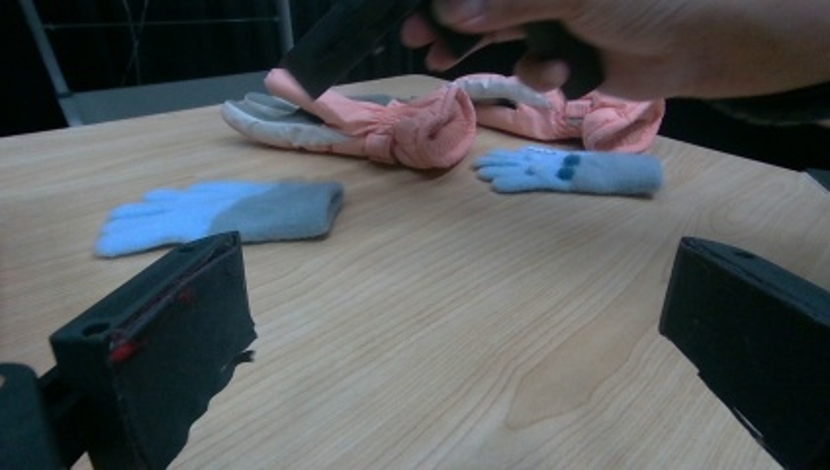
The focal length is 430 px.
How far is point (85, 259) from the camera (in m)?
0.223
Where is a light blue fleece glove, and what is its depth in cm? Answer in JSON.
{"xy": [531, 169], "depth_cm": 31.7}
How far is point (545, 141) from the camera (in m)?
0.395
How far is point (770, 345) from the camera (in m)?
0.063
